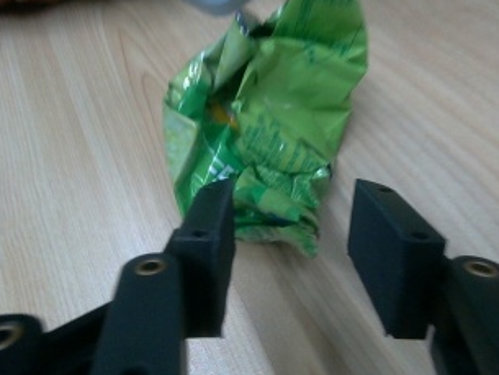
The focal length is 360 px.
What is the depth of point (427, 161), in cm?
16.2
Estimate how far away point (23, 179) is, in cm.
19.2
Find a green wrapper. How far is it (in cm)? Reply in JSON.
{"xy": [257, 99], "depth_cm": 13.9}
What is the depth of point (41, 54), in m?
0.241
